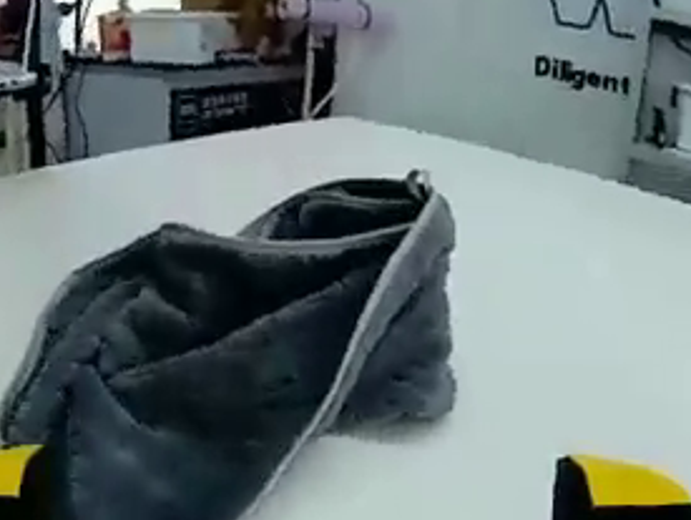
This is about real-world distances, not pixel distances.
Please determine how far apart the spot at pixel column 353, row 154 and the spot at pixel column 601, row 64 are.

2.27 meters

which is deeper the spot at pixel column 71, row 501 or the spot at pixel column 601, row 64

The spot at pixel column 601, row 64

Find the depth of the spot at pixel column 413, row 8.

2.81 meters

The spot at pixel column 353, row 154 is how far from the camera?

0.95 meters

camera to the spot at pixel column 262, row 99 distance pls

2.66 meters

